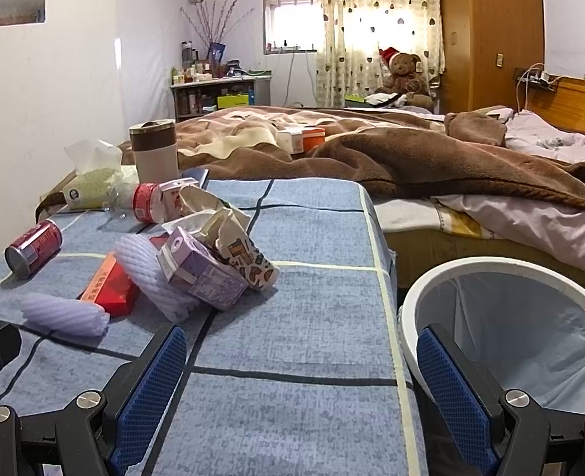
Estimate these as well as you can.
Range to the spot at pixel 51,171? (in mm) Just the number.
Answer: 1390
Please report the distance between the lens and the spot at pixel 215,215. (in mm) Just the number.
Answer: 318
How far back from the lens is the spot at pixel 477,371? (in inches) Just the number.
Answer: 3.2
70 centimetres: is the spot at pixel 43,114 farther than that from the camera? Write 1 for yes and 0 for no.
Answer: 1
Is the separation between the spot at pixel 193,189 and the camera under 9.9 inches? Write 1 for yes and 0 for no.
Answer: 0
